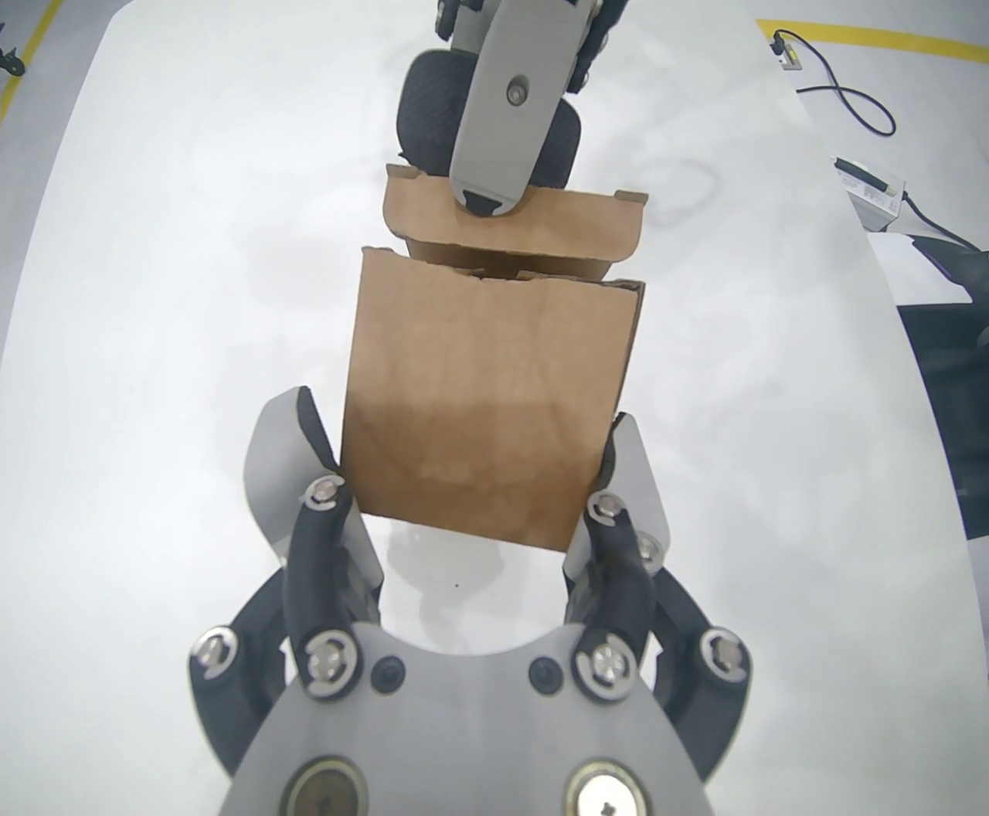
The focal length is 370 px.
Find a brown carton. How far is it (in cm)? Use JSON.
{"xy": [482, 386], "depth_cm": 10.5}
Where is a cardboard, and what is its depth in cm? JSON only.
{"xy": [554, 230], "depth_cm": 9.9}
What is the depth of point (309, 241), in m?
0.229
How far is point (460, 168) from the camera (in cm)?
9.0
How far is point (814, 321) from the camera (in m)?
0.212
